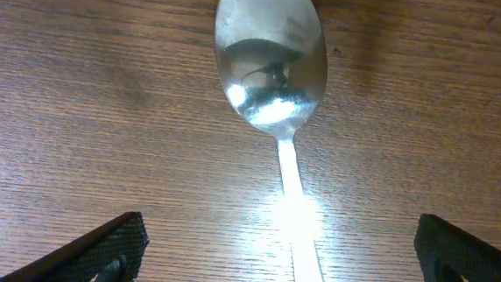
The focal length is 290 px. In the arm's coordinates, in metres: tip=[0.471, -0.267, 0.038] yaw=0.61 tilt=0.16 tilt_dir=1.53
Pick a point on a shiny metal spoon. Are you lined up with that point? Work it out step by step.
Shiny metal spoon: at (271, 52)
Spot straight below the gripper: (269, 168)
Offset right in the picture: about 0.000 m
Offset up in the picture: about 0.055 m
Picture right, in the arm's axes = (cos(yaw), sin(yaw)) = (cos(0.61), sin(0.61)) = (0.820, 0.573)
Picture up, in the arm's axes = (-sin(yaw), cos(yaw)) = (-0.573, 0.820)
Move = offset right * picture right + offset up * picture up = 0.000 * (0.820, 0.573) + 0.055 * (-0.573, 0.820) = (-0.032, 0.045) m
New position = tip + move = (0.471, -0.267) + (-0.032, 0.045) = (0.439, -0.222) m
Distance to move = sqrt((-0.032)^2 + 0.045^2) = 0.055 m
Lined up (within 0.02 m)? 0.055 >= 0.02, so no
